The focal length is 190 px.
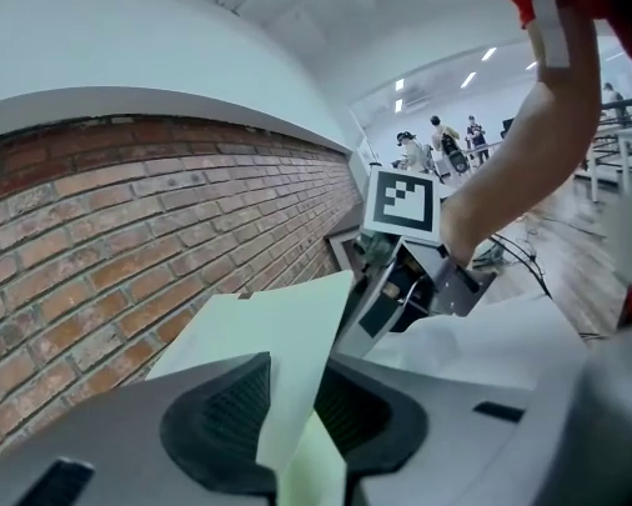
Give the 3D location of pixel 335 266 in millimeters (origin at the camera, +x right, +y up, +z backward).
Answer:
(130, -91, -1258)

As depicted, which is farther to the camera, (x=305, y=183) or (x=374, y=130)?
(x=374, y=130)

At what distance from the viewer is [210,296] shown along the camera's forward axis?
46.4cm

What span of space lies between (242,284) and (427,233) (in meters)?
0.554

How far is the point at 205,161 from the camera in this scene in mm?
559

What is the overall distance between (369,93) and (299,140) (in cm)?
193.3

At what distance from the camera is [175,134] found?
0.469 meters

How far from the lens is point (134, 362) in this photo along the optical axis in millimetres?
249

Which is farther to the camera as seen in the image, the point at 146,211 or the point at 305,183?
the point at 305,183

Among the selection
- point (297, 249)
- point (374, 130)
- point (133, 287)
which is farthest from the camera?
point (374, 130)

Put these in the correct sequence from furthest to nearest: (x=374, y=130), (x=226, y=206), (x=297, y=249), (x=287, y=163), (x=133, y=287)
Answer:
(x=374, y=130)
(x=287, y=163)
(x=297, y=249)
(x=226, y=206)
(x=133, y=287)

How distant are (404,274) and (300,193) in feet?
3.372

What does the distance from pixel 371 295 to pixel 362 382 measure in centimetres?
9.6

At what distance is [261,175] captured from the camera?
0.821 metres

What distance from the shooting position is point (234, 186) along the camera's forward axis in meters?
0.656

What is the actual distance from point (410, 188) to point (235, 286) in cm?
53.9

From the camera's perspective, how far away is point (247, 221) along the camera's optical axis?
0.673m

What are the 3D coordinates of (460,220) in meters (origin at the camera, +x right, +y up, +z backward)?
(0.148, 0.034, -0.173)

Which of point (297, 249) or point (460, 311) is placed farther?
point (297, 249)

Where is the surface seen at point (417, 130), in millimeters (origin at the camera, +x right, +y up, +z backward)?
(3205, 3744, -5028)

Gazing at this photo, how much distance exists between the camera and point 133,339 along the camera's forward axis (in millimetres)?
265

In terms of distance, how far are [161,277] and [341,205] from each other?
5.260 feet

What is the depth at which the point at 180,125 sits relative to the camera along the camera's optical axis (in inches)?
19.26
